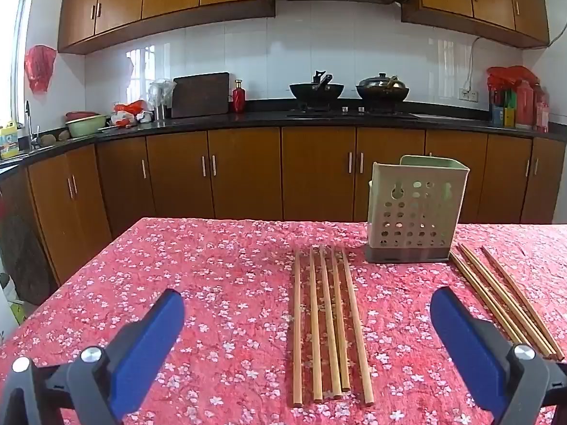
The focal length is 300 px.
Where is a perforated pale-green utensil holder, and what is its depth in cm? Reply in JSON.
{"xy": [414, 211], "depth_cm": 38.3}
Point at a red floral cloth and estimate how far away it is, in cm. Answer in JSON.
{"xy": [224, 290], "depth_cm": 34.8}
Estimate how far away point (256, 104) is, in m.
1.920
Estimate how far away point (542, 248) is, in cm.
43.1
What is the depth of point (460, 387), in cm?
20.2
